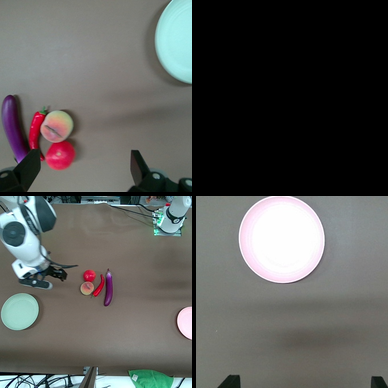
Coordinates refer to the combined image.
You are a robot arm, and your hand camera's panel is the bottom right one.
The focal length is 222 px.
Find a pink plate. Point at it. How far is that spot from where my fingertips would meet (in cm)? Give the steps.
Where the fingertips would meet: pixel (306, 380), depth ≈ 16.4 cm
Pink plate: pixel (282, 239), depth ≈ 52.5 cm
Forward = object depth − fingertip depth = 52.5 − 16.4 = 36.1 cm
Right of the fingertips ≈ -8.1 cm
Down from the fingertips ≈ -19.9 cm
Total distance = √(forward² + right² + down²) = √(36.1² + (-8.1)² + (-19.9)²) = 42.0 cm
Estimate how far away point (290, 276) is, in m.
0.533
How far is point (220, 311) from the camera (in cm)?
55.7
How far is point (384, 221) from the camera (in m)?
0.527
